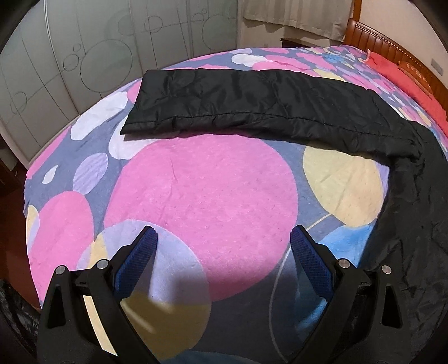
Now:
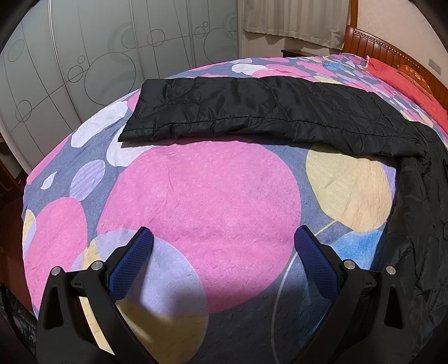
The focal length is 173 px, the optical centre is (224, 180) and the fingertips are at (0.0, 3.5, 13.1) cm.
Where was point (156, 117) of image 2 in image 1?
[158, 110]
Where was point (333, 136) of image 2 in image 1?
[330, 134]
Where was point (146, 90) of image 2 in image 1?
[147, 81]
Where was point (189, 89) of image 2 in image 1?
[190, 82]
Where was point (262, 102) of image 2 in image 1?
[262, 98]
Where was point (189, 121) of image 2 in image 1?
[192, 115]
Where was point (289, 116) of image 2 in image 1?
[288, 112]
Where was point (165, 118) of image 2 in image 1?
[167, 112]
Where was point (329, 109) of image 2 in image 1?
[327, 107]
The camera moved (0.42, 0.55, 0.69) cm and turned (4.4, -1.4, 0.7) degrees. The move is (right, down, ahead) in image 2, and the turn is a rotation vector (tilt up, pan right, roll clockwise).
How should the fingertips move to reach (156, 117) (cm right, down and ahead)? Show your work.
Same point in image 1: (158, 110)
Lens distortion: too large to triangulate
Depth ~ 16.6 cm
Right of the camera ~ -7.3 cm
Down from the camera ~ -6.7 cm
From the fingertips = (right, down, depth) - fingertips = (-7.3, -6.7, 16.6) - (0.0, 3.5, 13.1) = (-7.3, -10.2, 3.5) cm
Between the fingers? no
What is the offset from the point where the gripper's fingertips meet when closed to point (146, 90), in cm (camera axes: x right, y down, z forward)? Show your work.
Same point in image 1: (147, 81)
Lens distortion: too large to triangulate
Depth ~ 19.6 cm
Right of the camera ~ -10.7 cm
Down from the camera ~ -12.3 cm
From the fingertips = (right, down, depth) - fingertips = (-10.7, -12.3, 19.6) - (0.0, 3.5, 13.1) = (-10.7, -15.8, 6.5) cm
Between the fingers? no
